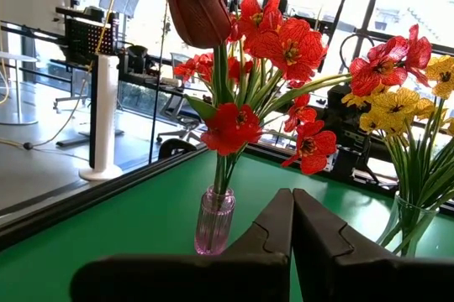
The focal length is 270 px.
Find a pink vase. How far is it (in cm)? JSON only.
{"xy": [217, 205], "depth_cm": 33.1}
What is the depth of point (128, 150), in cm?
318.8
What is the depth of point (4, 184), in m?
2.12
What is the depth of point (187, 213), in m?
0.43
